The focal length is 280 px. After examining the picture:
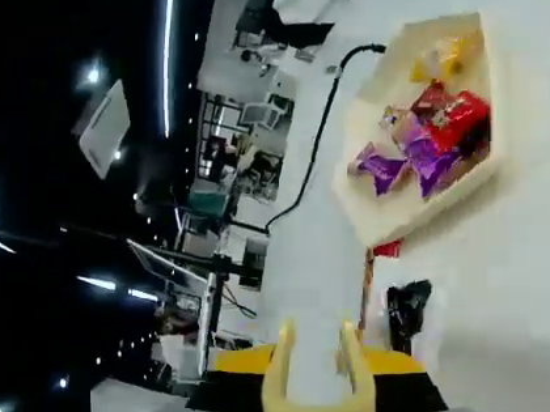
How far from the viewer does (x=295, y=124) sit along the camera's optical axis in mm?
823

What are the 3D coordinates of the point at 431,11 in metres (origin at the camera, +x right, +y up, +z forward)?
(0.165, 0.230, 0.219)

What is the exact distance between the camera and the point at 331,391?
22.0cm

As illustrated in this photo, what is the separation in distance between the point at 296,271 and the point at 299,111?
1.890ft

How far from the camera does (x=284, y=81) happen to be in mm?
3060

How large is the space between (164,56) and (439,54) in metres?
4.432

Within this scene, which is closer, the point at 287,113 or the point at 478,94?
the point at 478,94

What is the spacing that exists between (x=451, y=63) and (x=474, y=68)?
0.020m

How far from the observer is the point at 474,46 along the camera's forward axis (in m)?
0.133

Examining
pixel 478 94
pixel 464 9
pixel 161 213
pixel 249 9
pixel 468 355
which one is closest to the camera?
pixel 468 355

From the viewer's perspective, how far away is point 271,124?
3.783m

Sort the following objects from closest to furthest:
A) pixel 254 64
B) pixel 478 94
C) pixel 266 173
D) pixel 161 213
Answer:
pixel 478 94
pixel 161 213
pixel 266 173
pixel 254 64

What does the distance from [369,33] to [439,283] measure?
1.448ft

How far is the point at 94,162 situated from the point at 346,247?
3246mm

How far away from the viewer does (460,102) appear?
4.99 inches

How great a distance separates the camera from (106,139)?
9.024 feet

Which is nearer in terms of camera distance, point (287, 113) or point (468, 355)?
point (468, 355)

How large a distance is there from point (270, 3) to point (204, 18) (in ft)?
16.328

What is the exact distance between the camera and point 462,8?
0.165m

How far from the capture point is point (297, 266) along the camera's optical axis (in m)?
0.426

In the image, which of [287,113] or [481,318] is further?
[287,113]

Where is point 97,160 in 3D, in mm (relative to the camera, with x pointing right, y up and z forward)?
(-2071, 549, 2684)

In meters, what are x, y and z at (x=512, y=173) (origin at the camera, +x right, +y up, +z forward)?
(0.129, 0.021, 0.110)
